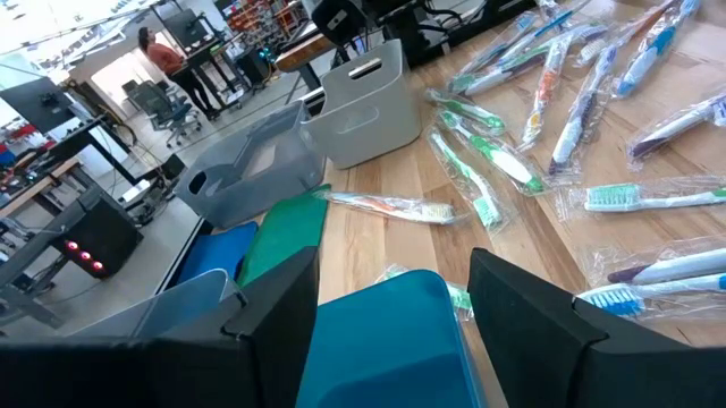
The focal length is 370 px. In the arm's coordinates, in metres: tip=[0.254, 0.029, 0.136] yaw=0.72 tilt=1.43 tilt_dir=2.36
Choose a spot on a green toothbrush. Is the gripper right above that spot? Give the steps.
Green toothbrush: pixel (530, 185)
Where the gripper would land: below the picture
Error right in the picture ≈ 0.083 m
Error up in the picture ≈ 0.187 m
Picture right, in the arm's axes = (cos(yaw), sin(yaw)) = (cos(0.72), sin(0.72)) = (0.752, 0.659)
Picture up, in the arm's axes = (-sin(yaw), cos(yaw)) = (-0.659, 0.752)
Move = error right × picture right + error up × picture up = 0.083 × (0.752, 0.659) + 0.187 × (-0.659, 0.752) = (-0.061, 0.195) m
Goal = tip + move = (0.254, 0.029) + (-0.061, 0.195) = (0.193, 0.224) m
Distance to move = √((-0.061)² + 0.195²) = 0.204 m
Lined up (within 0.02 m)? 0.204 ≥ 0.02, so no
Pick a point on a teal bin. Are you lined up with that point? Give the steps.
Teal bin: pixel (389, 360)
Where the gripper would land: below the picture
Error right in the picture ≈ -0.056 m
Error up in the picture ≈ 0.071 m
Picture right, in the arm's axes = (cos(yaw), sin(yaw)) = (cos(0.72), sin(0.72)) = (0.752, 0.659)
Picture up, in the arm's axes = (-sin(yaw), cos(yaw)) = (-0.659, 0.752)
Move = error right × picture right + error up × picture up = -0.056 × (0.752, 0.659) + 0.071 × (-0.659, 0.752) = (-0.089, 0.016) m
Goal = tip + move = (0.254, 0.029) + (-0.089, 0.016) = (0.165, 0.045) m
Distance to move = √((-0.089)² + 0.016²) = 0.090 m
Lined up (within 0.02 m)? 0.090 ≥ 0.02, so no
